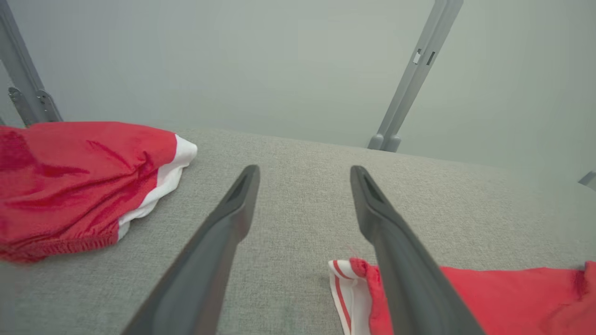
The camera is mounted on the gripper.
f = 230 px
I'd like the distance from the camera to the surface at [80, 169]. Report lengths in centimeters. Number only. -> 18.6
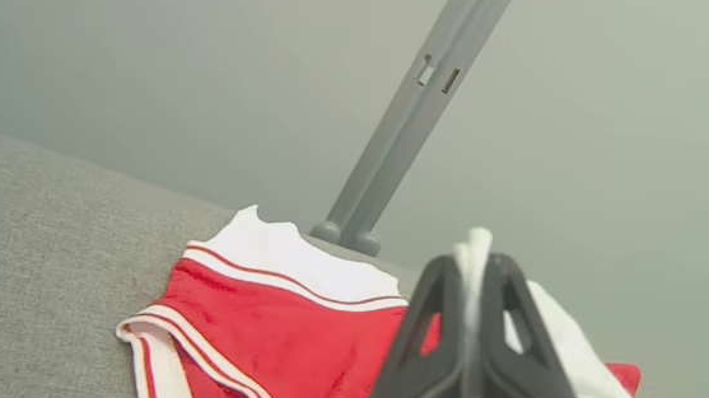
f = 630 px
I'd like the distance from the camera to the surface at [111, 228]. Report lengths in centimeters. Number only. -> 39.7
